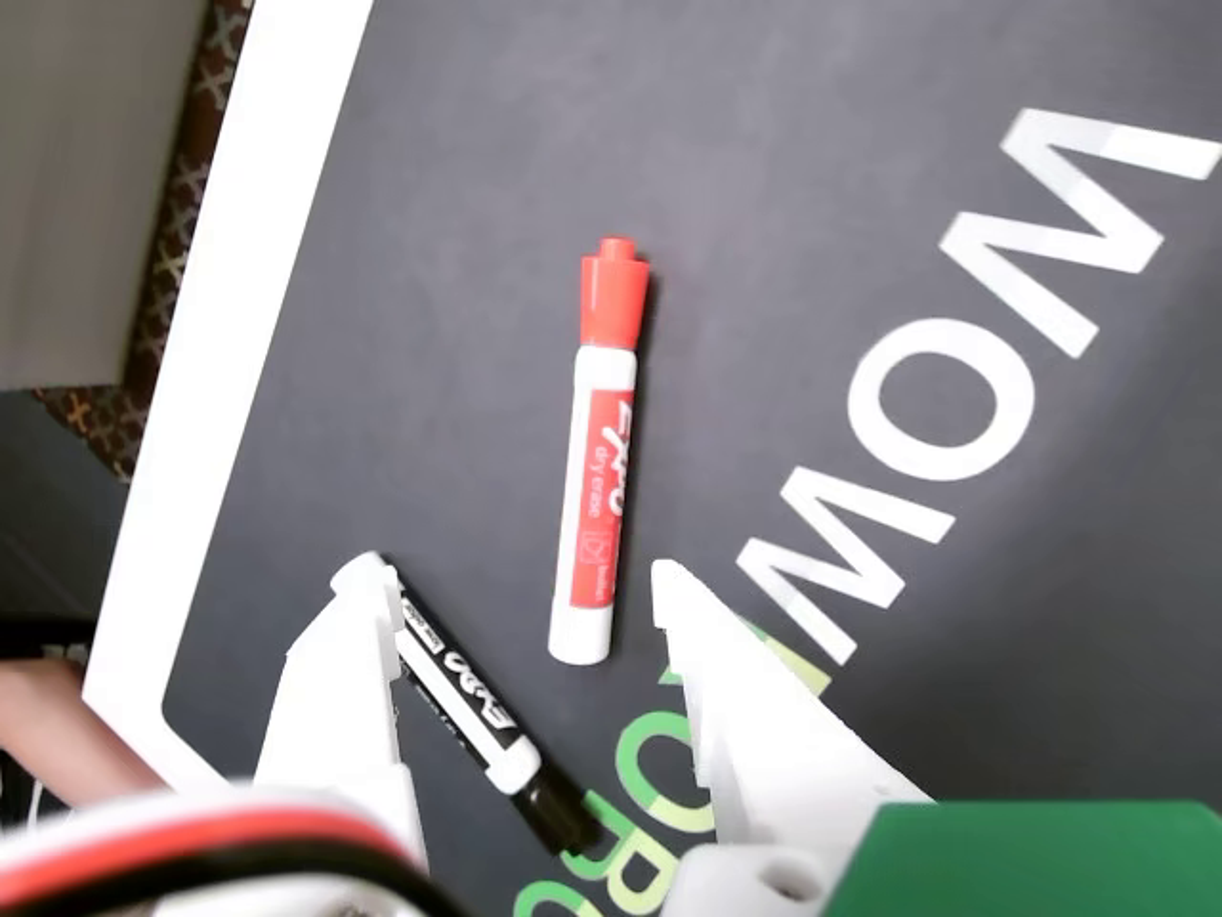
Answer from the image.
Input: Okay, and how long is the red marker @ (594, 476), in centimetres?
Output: 15.1 centimetres
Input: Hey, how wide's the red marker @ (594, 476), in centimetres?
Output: 2.1 centimetres
